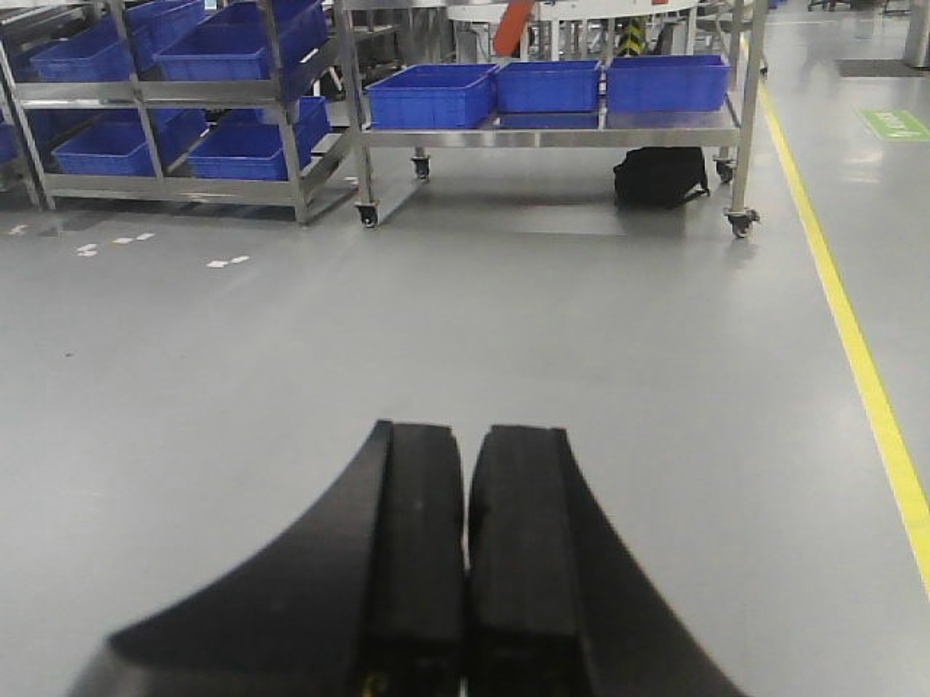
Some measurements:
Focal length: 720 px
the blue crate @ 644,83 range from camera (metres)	2.69
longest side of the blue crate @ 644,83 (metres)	0.42
